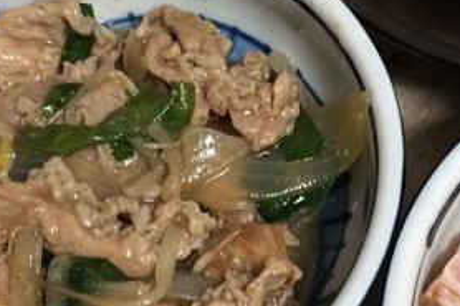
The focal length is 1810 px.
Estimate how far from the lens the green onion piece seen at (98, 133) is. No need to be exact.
401mm
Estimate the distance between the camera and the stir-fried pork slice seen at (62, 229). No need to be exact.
388mm
